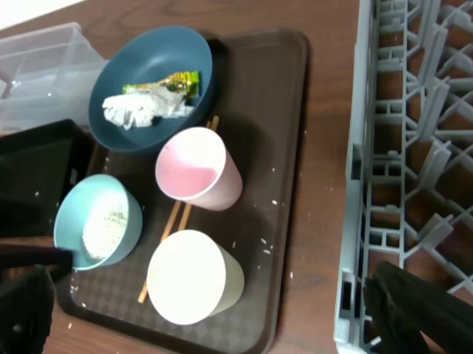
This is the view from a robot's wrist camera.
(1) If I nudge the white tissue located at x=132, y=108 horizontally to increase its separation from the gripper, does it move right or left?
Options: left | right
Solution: left
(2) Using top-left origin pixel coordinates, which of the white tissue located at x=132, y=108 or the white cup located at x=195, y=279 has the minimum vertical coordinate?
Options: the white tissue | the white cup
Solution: the white tissue
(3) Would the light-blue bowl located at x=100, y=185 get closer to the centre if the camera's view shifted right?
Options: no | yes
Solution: no
